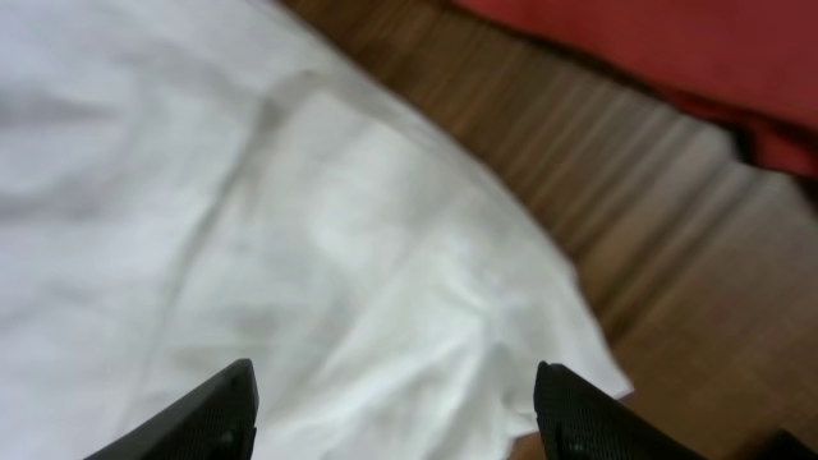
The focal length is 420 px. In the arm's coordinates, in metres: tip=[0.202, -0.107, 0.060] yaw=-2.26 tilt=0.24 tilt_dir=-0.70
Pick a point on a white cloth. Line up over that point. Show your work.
White cloth: pixel (248, 216)
Spot straight below the gripper: (405, 281)
Offset right in the image ≈ -0.061 m
Offset up in the image ≈ 0.026 m
Image right, in the arm's axes = (cos(yaw), sin(yaw)) = (cos(-2.26), sin(-2.26)) = (-0.636, -0.772)
Image up, in the arm's axes = (-sin(yaw), cos(yaw)) = (0.772, -0.636)
Move = offset right × image right + offset up × image up = -0.061 × (-0.636, -0.772) + 0.026 × (0.772, -0.636) = (0.059, 0.031) m
New position = tip + move = (0.202, -0.107) + (0.059, 0.031) = (0.261, -0.076) m
Length of the move = √(0.059² + 0.031²) = 0.067 m
Already lined up (within 0.02 m)? 0.067 ≥ 0.02, so no
